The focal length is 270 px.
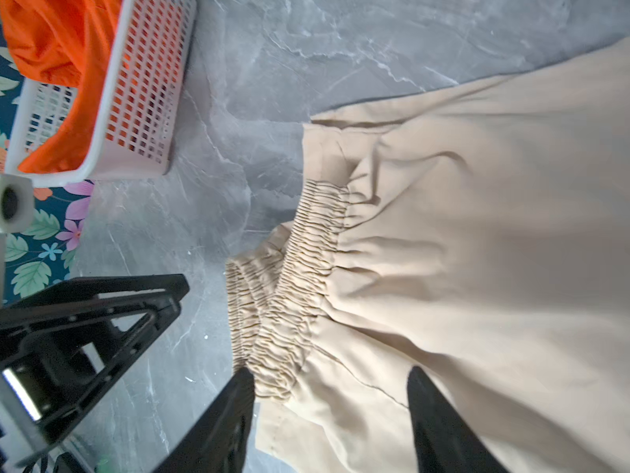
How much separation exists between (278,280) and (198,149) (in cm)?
26.1

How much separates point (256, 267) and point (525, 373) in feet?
0.668

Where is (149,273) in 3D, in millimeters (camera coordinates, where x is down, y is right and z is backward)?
(49, -239, -395)

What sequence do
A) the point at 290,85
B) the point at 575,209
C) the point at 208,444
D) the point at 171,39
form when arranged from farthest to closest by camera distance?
1. the point at 171,39
2. the point at 290,85
3. the point at 575,209
4. the point at 208,444

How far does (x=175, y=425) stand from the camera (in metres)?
0.331

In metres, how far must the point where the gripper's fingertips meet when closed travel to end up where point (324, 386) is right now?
0.119

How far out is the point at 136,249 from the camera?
1.369ft

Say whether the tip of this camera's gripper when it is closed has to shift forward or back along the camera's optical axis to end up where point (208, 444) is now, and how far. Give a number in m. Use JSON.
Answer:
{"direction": "back", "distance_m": 0.032}

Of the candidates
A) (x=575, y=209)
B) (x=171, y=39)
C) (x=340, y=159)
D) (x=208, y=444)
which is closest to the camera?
(x=208, y=444)

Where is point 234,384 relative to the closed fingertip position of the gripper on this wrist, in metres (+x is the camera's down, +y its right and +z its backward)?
(-0.005, -0.028, 0.012)

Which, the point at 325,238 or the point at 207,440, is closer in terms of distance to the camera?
the point at 207,440

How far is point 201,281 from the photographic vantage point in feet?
1.123

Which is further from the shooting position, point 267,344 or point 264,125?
point 264,125

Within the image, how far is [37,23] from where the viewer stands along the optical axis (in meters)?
0.401

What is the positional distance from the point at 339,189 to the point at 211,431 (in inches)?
6.94

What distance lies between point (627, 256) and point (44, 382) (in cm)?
33.5

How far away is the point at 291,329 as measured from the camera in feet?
0.674

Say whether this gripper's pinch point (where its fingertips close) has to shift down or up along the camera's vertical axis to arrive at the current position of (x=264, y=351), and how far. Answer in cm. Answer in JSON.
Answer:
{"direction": "down", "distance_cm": 3.3}

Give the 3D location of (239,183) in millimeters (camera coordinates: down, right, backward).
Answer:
(-63, -93, -333)

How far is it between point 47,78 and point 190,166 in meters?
0.289

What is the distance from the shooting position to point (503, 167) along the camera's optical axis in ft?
0.648

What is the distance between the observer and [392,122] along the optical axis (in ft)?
0.796

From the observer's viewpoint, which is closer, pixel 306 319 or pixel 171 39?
pixel 306 319

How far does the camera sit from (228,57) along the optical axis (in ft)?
1.232

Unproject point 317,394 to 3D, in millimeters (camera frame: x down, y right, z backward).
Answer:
(109, 3, -199)

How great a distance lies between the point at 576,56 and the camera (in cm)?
18.6

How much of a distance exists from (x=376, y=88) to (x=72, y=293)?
0.980ft
